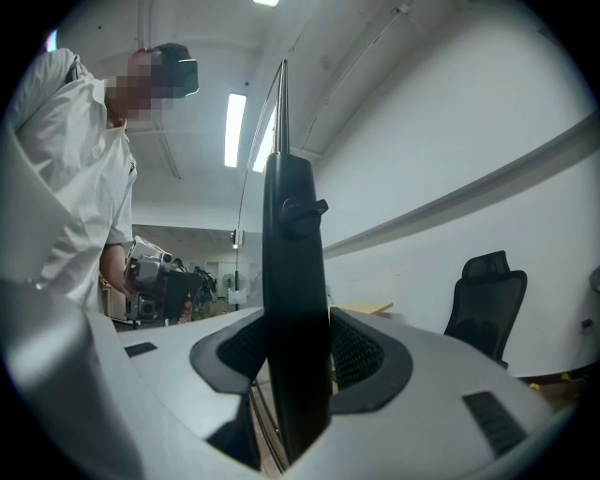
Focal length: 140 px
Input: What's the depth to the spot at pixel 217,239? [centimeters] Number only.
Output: 649.2
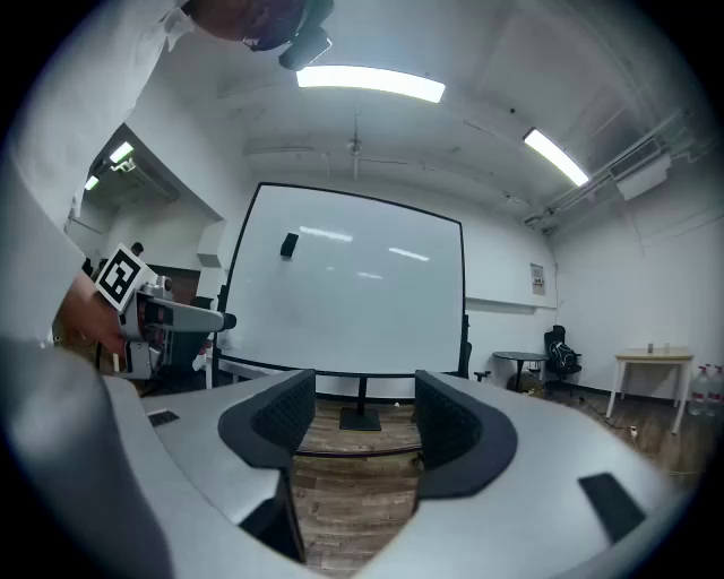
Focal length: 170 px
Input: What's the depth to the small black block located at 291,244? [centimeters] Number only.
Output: 76.4
